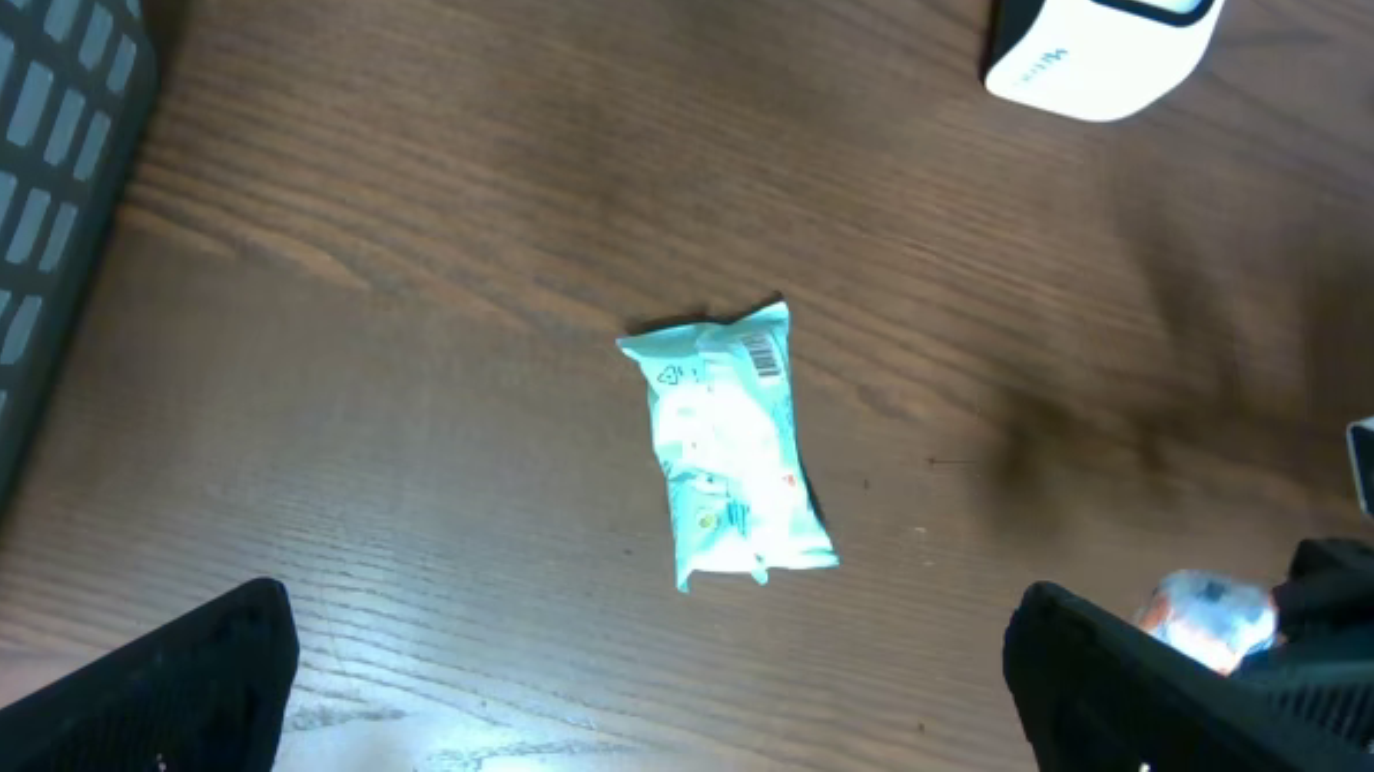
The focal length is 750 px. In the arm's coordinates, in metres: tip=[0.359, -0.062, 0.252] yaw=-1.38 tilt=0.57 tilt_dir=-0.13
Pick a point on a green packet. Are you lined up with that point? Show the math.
Green packet: at (715, 367)
Going straight down, the gripper lands at: (533, 475)
Gap right in the image ≈ 0.078 m
Gap up in the image ≈ 0.050 m
Image right, in the arm's axes = (cos(yaw), sin(yaw)) = (cos(-1.38), sin(-1.38)) = (0.190, -0.982)
Image up, in the arm's axes = (-sin(yaw), cos(yaw)) = (0.982, 0.190)
Move = gap right × image right + gap up × image up = 0.078 × (0.190, -0.982) + 0.050 × (0.982, 0.190) = (0.064, -0.067) m
Goal = tip + move = (0.359, -0.062) + (0.064, -0.067) = (0.423, -0.129) m
Distance to move = √(0.064² + (-0.067)²) = 0.093 m
Lined up (within 0.02 m)? 0.093 ≥ 0.02, so no
